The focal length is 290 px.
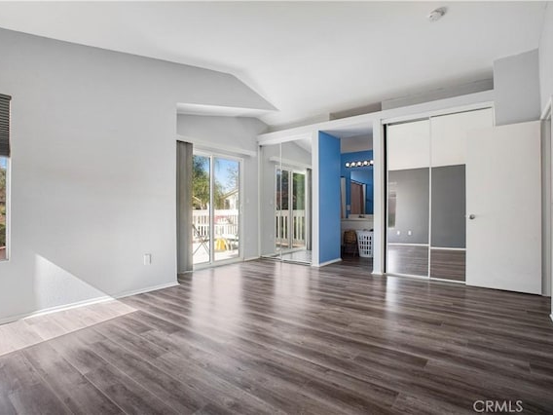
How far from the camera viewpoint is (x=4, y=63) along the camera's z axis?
2828 mm

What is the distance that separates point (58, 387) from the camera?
5.93ft

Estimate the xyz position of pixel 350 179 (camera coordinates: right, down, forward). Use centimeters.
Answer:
(192, -72, 770)

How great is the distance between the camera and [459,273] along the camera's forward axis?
435cm

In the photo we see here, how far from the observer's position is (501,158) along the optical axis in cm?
375

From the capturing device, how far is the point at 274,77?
15.4ft

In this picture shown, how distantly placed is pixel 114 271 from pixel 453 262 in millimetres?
4723

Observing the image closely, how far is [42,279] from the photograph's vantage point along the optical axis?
9.98 feet

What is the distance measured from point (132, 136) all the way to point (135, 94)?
0.57m

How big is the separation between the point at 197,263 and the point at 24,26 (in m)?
3.86

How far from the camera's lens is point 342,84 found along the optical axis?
4.68m

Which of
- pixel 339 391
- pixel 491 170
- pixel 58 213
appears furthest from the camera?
pixel 491 170

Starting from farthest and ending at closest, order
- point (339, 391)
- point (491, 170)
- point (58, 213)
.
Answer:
1. point (491, 170)
2. point (58, 213)
3. point (339, 391)

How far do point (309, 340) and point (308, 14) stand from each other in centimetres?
324

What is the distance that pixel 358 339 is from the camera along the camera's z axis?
7.92 feet

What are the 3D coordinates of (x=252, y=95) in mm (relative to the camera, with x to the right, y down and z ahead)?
(-420, -1945, 5114)

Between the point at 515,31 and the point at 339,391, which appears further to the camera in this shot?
the point at 515,31

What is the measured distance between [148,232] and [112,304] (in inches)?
39.1

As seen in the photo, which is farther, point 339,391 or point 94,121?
point 94,121

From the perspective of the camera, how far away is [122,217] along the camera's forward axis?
12.1 ft

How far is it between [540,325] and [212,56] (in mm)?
4684

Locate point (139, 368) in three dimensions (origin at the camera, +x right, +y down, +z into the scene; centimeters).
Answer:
(-94, 111, 201)
